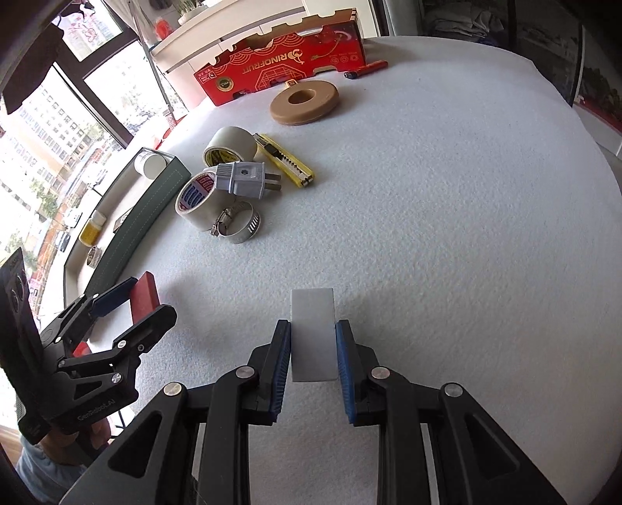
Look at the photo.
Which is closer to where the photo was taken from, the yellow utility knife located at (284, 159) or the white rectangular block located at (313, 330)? The white rectangular block.
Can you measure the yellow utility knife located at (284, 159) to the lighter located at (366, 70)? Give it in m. 0.214 m.
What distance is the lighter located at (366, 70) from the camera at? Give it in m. 0.254 m.
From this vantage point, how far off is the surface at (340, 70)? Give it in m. 0.281 m.
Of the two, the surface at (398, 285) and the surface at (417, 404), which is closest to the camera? The surface at (417, 404).
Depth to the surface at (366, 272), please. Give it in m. 0.144 m.
